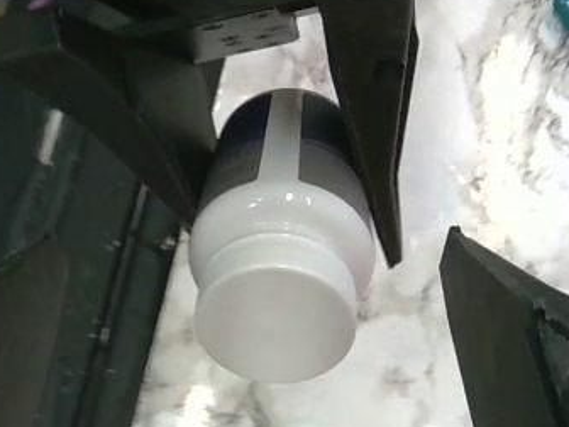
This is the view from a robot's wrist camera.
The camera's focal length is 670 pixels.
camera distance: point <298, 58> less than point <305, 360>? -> no
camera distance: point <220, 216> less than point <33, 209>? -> yes
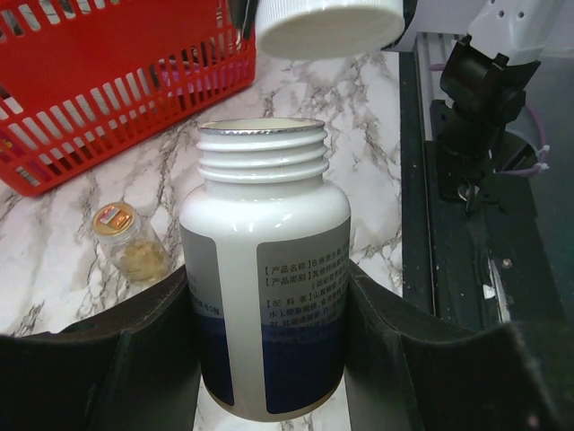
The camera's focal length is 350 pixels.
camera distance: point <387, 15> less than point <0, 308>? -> yes
